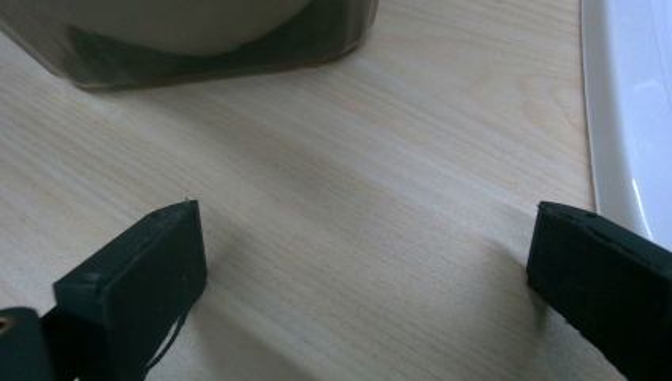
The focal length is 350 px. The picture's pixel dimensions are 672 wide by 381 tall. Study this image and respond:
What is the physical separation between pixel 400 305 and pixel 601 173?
78 millimetres

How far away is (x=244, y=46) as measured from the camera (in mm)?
119

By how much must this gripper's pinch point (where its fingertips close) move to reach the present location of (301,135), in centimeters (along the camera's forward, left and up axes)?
(0.7, 2.0, 2.5)

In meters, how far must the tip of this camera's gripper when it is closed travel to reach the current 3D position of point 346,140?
0.025

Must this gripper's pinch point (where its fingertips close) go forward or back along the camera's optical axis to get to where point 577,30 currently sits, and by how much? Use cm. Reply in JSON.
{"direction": "forward", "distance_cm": 3.2}

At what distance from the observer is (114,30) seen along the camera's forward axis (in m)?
0.103

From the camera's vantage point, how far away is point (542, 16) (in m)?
0.148

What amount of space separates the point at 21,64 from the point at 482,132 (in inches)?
7.04

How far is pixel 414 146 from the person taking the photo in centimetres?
11.7

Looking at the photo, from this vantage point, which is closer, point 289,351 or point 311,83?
point 289,351

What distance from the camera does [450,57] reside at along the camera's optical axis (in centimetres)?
13.7

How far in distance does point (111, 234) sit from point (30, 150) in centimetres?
4.8

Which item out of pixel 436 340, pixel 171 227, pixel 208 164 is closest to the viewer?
pixel 171 227

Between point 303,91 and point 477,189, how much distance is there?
0.071m

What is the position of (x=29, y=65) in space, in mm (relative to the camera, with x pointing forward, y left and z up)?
(135, 121, 49)

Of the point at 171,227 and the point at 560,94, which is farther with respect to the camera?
the point at 560,94

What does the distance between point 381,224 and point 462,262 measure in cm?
2.6

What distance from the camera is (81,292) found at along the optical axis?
0.052m

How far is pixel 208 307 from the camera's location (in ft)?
0.307

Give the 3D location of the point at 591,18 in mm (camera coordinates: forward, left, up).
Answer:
(141, -106, 71)

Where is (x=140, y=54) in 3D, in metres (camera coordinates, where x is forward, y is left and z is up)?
(0.113, 0.065, 0.045)

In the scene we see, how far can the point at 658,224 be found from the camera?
0.096 meters

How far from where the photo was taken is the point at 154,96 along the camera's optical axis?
12.8cm

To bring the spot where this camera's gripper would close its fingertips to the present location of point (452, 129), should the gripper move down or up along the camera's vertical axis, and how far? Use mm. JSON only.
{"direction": "up", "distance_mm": 28}

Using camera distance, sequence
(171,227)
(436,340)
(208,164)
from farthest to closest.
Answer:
1. (208,164)
2. (436,340)
3. (171,227)

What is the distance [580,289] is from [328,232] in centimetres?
6.3

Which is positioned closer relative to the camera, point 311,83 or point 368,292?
point 368,292
